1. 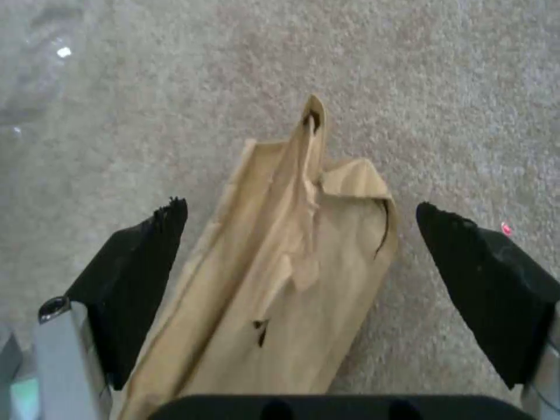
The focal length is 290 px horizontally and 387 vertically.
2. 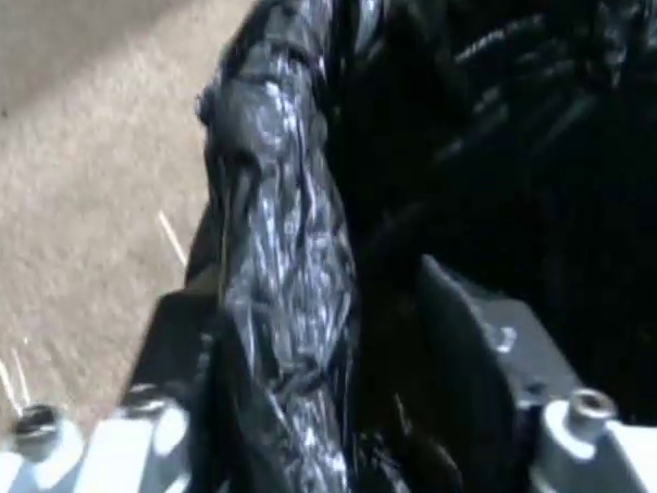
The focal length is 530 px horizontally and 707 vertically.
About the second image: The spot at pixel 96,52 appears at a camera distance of eighteen inches.
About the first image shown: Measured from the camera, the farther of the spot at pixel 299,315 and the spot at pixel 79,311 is the spot at pixel 299,315.
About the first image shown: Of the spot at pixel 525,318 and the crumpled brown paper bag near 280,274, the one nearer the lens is the spot at pixel 525,318.
